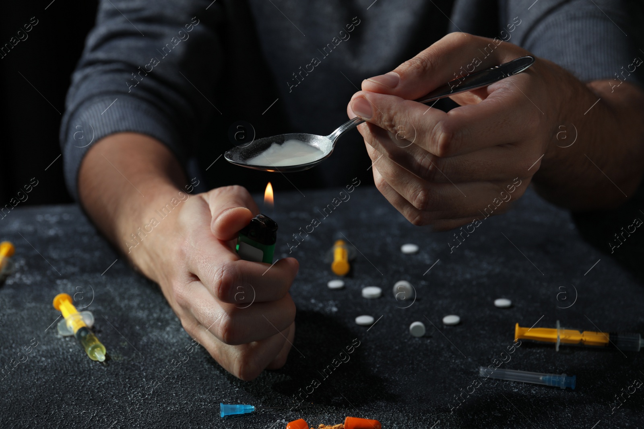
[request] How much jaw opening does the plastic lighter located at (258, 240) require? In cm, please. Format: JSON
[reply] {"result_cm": 3}
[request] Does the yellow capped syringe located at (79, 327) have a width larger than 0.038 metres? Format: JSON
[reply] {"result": false}
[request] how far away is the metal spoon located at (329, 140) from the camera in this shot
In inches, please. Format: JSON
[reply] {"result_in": 15}
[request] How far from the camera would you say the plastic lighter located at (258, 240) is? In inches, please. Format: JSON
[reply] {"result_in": 14}
